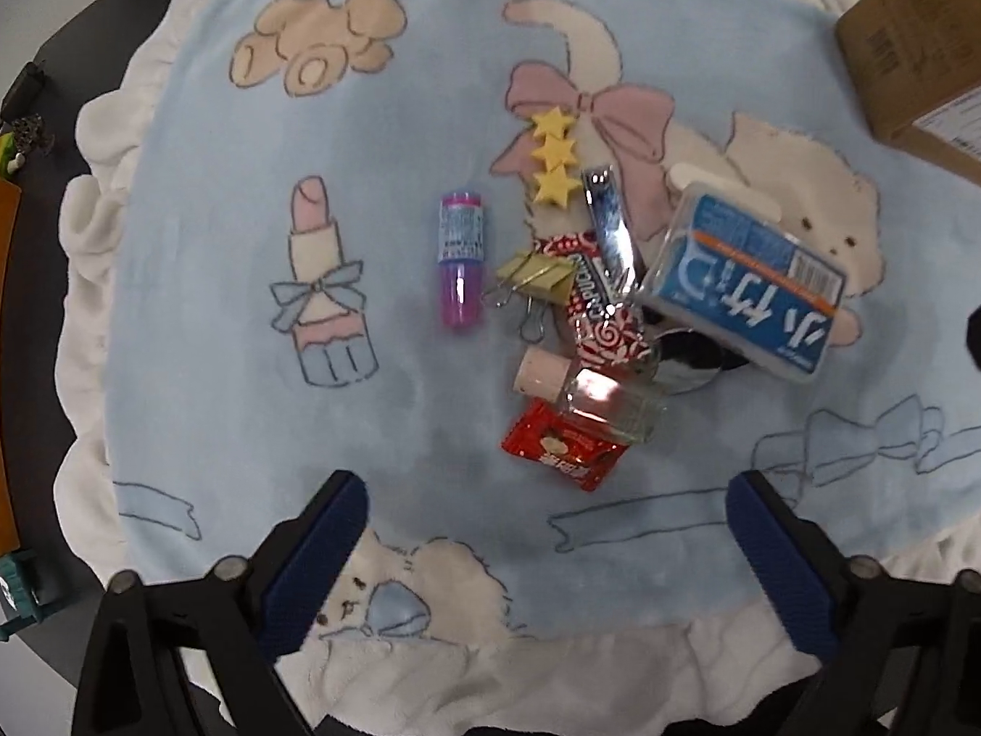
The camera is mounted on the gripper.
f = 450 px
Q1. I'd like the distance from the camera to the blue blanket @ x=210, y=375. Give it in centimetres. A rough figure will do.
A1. 15 centimetres.

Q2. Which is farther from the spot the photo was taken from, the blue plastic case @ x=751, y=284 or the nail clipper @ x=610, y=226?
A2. The nail clipper.

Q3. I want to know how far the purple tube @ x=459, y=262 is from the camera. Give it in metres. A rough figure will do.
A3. 0.16 metres.

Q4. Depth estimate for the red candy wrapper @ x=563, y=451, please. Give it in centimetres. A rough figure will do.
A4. 16 centimetres.

